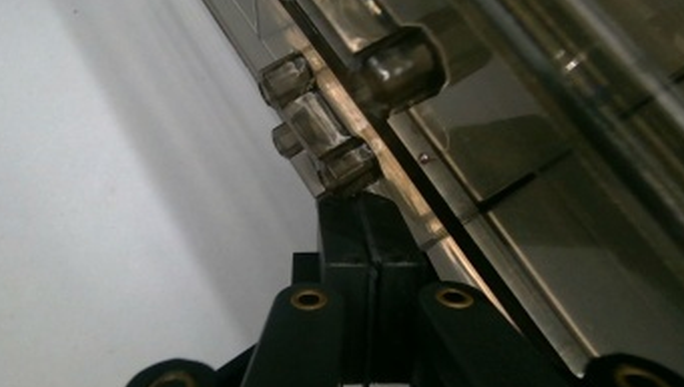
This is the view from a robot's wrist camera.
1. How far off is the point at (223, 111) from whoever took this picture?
6.0 inches
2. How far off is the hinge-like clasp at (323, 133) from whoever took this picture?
3.4 inches
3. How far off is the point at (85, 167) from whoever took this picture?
5.6 inches
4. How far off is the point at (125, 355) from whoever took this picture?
5.0 inches
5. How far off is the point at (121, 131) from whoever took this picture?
5.7 inches
